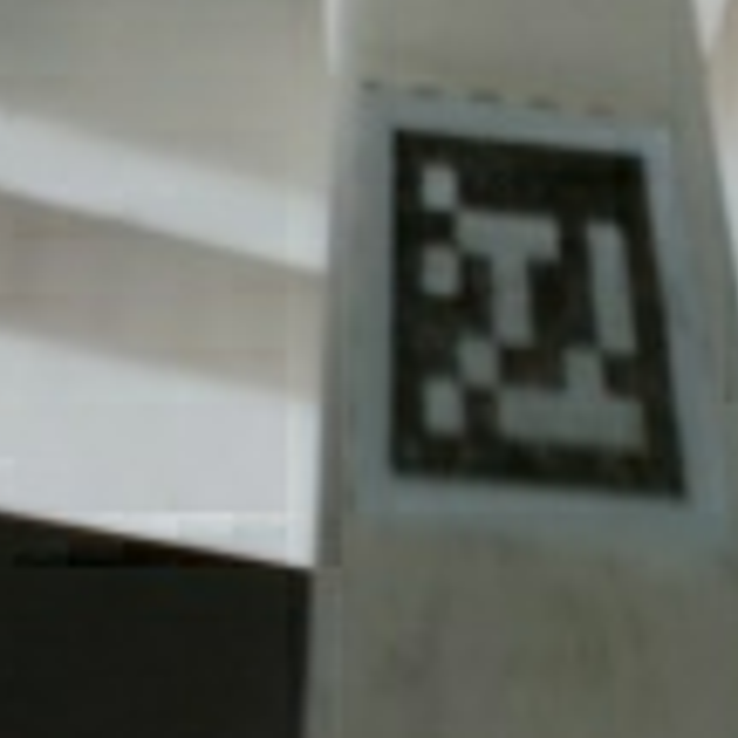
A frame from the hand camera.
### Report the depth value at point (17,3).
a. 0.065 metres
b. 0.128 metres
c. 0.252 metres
b.

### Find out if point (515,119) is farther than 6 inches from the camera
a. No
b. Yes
a.

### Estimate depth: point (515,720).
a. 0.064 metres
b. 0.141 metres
a.

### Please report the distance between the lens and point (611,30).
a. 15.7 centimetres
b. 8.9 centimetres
b.

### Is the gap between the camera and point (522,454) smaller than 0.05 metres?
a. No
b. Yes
a.

